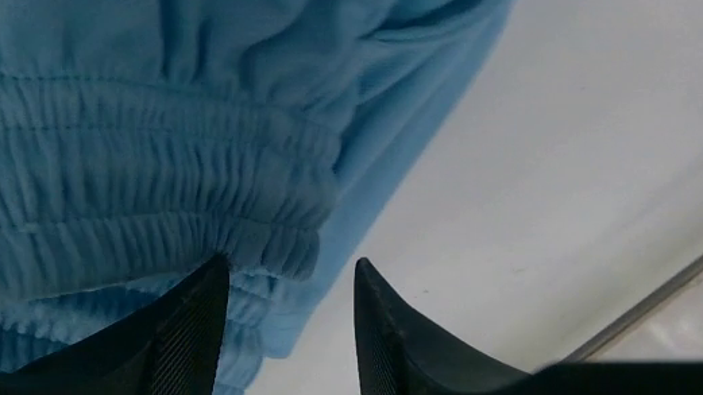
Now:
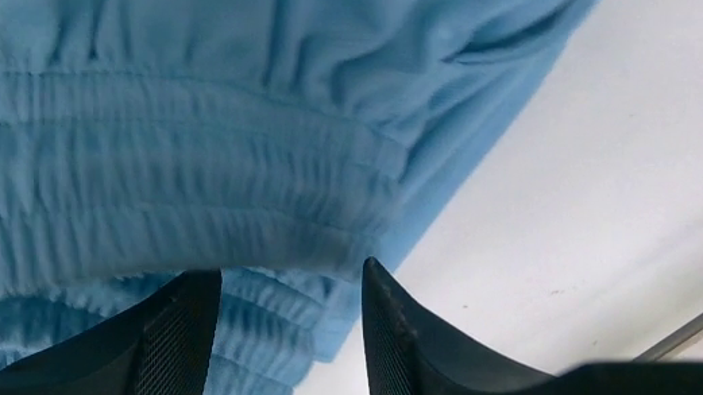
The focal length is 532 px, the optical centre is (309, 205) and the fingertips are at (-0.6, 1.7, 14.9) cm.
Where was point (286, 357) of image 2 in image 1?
[232, 359]
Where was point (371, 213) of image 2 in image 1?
[297, 202]
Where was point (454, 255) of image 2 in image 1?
[409, 239]
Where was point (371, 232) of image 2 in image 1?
[298, 222]
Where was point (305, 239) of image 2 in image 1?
[221, 236]
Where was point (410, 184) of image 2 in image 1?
[350, 171]
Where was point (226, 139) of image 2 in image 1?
[121, 140]
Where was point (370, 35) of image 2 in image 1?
[274, 16]
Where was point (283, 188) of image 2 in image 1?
[191, 186]
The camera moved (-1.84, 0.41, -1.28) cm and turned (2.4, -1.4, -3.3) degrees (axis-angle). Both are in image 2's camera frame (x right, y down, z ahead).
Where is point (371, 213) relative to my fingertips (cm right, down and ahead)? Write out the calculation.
Same point in image 1: (297, 202)
Lens distortion: small
Without the rotation = (297, 202) rotated by (-2.4, 1.4, 3.3) degrees = (310, 224)
Parallax in x = 310 - 371 = -61 px
Pixels from centre = 310 - 309 = 1 px
Depth = (focal length · move right - pixels from centre · move ahead) / parallax = (532 · (-1.84) - 1 · (-1.28)) / (-61) = (-978.88 - (-1.28)) / (-61) = -977.6 / (-61) = 16.0 cm
Right of the camera = (x - centre x) · depth / focal length = (371 - 309) · 16.0 / 532 = 1.9 cm
Down from the camera = (y - centre y) · depth / focal length = (213 - 205) · 16.0 / 532 = 0.2 cm
From the fingertips = (right, down, depth) - fingertips = (1.9, 0.2, 16.0) - (-0.6, 1.7, 14.9) = (2.5, -1.5, 1.1) cm
Between the fingers? no
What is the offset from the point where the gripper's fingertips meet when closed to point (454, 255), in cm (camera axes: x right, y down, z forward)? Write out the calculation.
Same point in image 1: (409, 239)
Lens distortion: small
Without the rotation = (409, 239) rotated by (-2.4, 1.4, 3.3) degrees = (420, 268)
Parallax in x = 420 - 454 = -34 px
Pixels from centre = 420 - 309 = 111 px
Depth = (focal length · move right - pixels from centre · move ahead) / parallax = (532 · (-1.84) - 111 · (-1.28)) / (-34) = (-978.88 - (-142.08)) / (-34) = -836.8 / (-34) = 24.6 cm
Right of the camera = (x - centre x) · depth / focal length = (454 - 309) · 24.6 / 532 = 6.7 cm
Down from the camera = (y - centre y) · depth / focal length = (255 - 205) · 24.6 / 532 = 2.3 cm
From the fingertips = (right, down, depth) - fingertips = (6.7, 2.3, 24.6) - (-0.6, 1.7, 14.9) = (7.3, 0.6, 9.7) cm
Between the fingers? no
